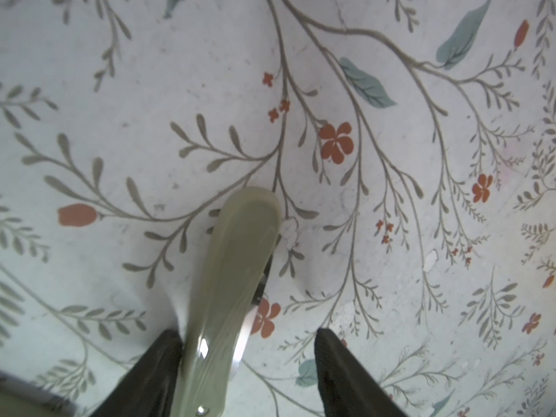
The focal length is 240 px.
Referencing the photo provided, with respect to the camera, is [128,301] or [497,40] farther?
[497,40]

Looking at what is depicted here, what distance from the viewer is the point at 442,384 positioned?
6.34 inches

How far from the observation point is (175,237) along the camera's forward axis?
81 mm

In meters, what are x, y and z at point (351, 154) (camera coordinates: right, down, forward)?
(0.028, -0.020, 0.097)

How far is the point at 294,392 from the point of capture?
120mm

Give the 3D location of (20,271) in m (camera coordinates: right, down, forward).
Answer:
(-0.081, 0.019, 0.067)

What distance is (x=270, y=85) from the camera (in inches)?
3.15

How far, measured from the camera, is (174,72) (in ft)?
0.23

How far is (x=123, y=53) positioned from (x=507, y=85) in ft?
0.50

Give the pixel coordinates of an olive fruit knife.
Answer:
(238, 261)

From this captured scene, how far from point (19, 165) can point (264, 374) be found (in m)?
0.12

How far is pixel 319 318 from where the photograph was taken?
113 millimetres

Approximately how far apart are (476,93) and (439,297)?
0.310ft

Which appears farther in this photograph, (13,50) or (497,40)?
(497,40)

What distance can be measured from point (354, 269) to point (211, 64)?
96mm

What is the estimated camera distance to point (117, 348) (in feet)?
0.27

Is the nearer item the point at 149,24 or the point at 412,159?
the point at 149,24

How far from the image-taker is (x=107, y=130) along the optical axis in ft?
0.22
